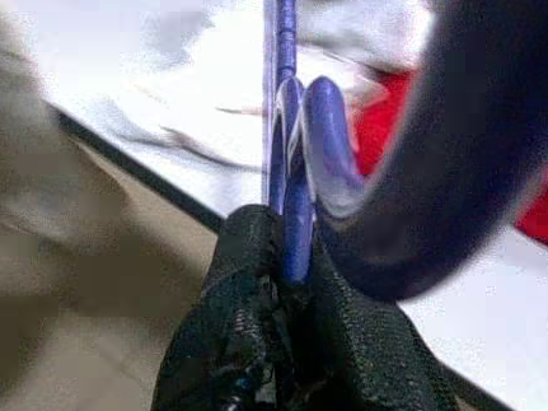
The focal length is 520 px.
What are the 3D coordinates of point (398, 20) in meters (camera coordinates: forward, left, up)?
(0.435, -0.103, 0.154)

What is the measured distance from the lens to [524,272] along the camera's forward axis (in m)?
0.374

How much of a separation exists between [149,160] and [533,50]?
306mm

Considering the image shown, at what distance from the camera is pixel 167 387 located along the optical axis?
0.202ft

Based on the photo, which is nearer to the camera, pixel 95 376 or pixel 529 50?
pixel 529 50

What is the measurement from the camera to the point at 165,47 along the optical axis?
45.2 cm

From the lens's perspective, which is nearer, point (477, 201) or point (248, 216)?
point (477, 201)

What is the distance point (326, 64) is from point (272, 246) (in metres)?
0.388

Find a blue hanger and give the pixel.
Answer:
[282,132]

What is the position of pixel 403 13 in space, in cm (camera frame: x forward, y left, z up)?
(43.3, -10.7, 16.0)

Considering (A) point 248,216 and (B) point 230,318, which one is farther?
(A) point 248,216

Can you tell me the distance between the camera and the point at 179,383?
6.1cm

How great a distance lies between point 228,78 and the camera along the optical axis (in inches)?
15.58

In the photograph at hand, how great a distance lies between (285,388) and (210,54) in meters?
0.392

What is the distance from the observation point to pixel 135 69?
0.414 metres

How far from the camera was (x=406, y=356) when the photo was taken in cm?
6.3

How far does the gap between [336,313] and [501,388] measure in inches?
10.40

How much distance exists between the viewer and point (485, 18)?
0.052 m
